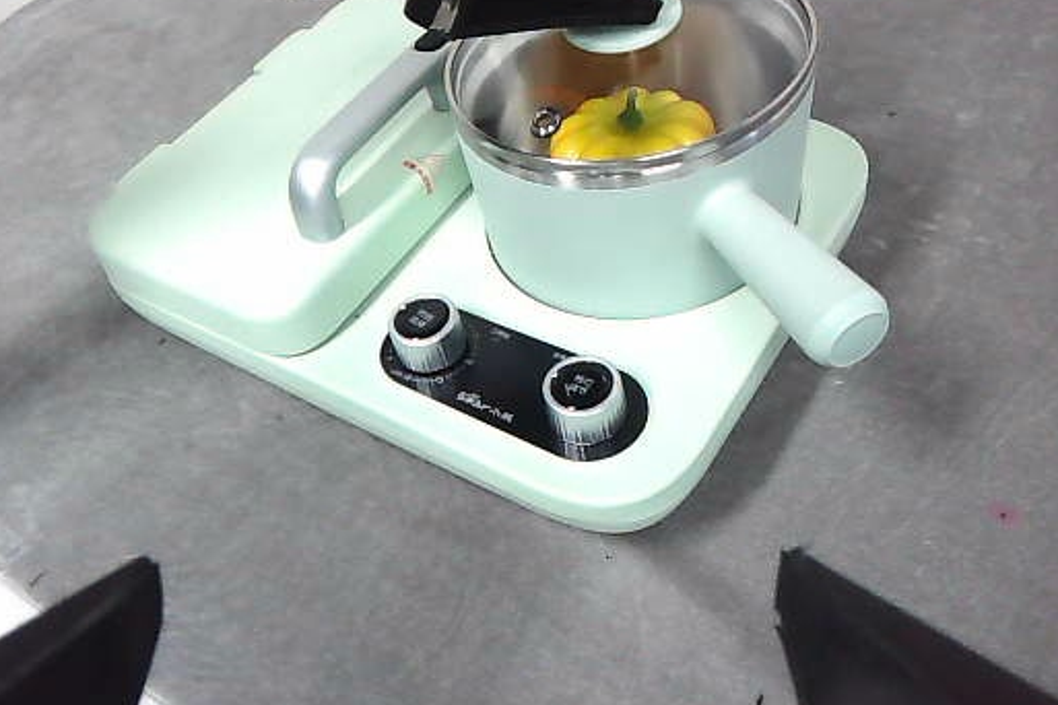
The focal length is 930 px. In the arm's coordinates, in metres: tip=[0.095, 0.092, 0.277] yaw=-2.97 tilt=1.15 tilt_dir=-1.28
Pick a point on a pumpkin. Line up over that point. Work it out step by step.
Pumpkin: pixel (632, 124)
Going straight down, the gripper lands: below the picture
Error right in the picture ≈ 0.040 m
Error up in the picture ≈ 0.307 m
Picture right, in the arm's axes = (cos(yaw), sin(yaw)) = (cos(-2.97), sin(-2.97)) = (-0.985, -0.171)
Picture up, in the arm's axes = (-sin(yaw), cos(yaw)) = (0.171, -0.985)
Move = error right × picture right + error up × picture up = 0.040 × (-0.985, -0.171) + 0.307 × (0.171, -0.985) = (0.013, -0.309) m
Target = tip + move = (0.095, 0.092) + (0.013, -0.309) = (0.108, -0.217) m
Distance to move = √(0.013² + (-0.309)²) = 0.309 m
Lined up already (within 0.02 m)? 0.309 ≥ 0.02, so no
